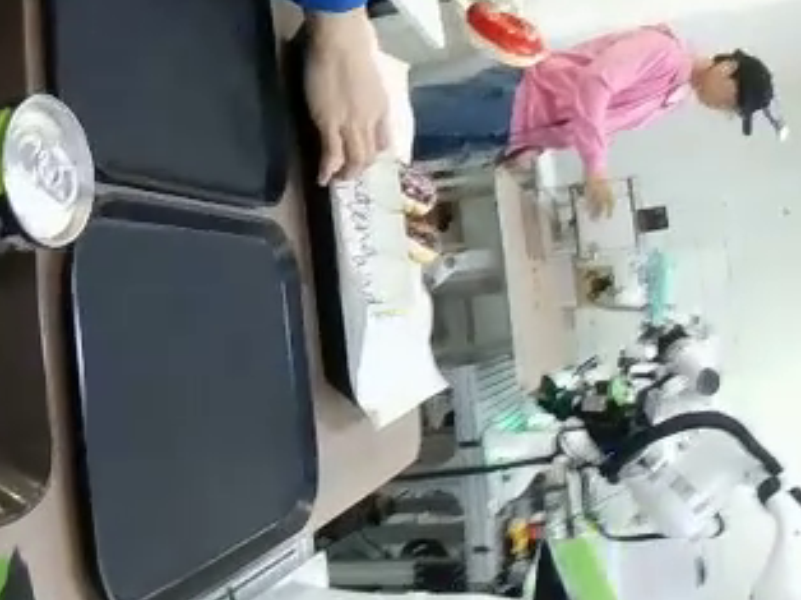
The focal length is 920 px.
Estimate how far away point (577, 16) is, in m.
5.26
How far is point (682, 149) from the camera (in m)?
4.93
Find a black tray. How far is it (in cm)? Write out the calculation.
Location: (195, 399)
Opposite edges: (181, 206), (206, 593)
Size in the image = sqrt((206 - 181)**2 + (593 - 206)**2) = 388 px
True size ~ 27.1 cm
Distance from the camera = focal length * true size / size in the image = 920 * 27.1 / 388 = 64.3 cm
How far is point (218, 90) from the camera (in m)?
0.71
